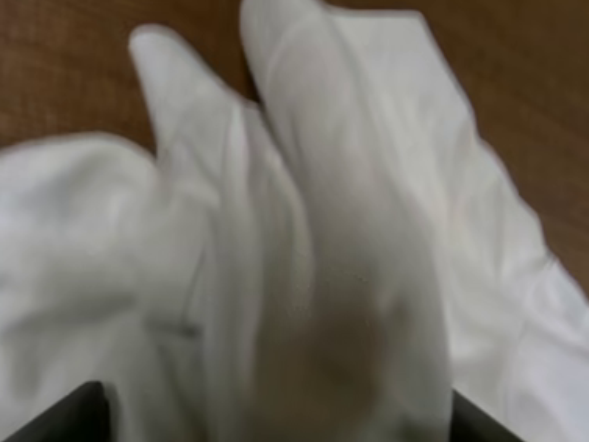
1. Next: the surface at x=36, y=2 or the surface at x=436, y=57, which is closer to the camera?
It's the surface at x=36, y=2.
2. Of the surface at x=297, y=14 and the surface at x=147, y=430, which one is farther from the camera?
Probably the surface at x=297, y=14.
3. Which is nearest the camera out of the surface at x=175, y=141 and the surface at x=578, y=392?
The surface at x=175, y=141.
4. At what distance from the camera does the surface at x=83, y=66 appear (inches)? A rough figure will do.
The camera is 4 inches from the surface at x=83, y=66.
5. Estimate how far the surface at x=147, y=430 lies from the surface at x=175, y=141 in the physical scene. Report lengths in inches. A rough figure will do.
About 2 inches, straight-line.
